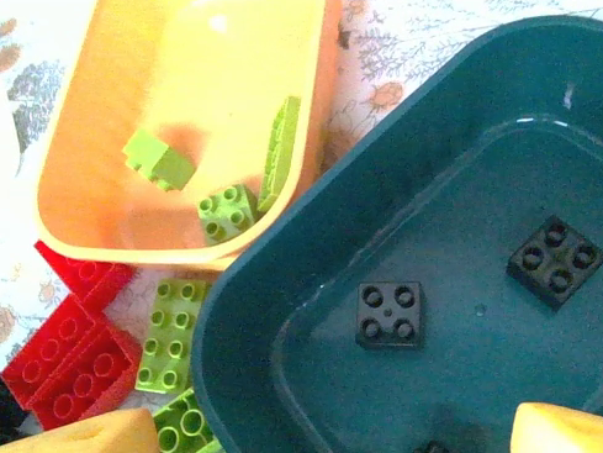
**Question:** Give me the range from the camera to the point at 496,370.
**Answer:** 22.5 cm.

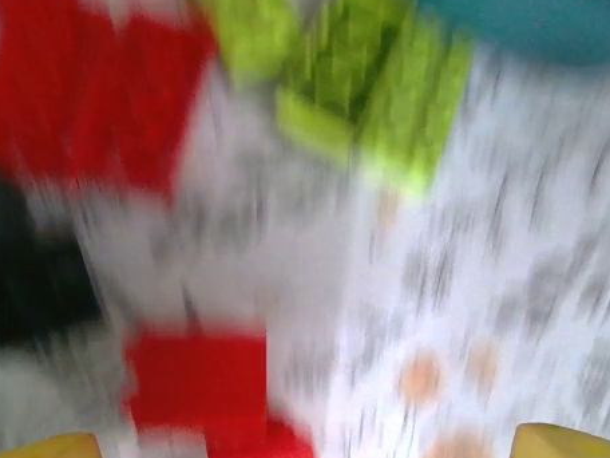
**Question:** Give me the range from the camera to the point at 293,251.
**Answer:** 19.7 cm.

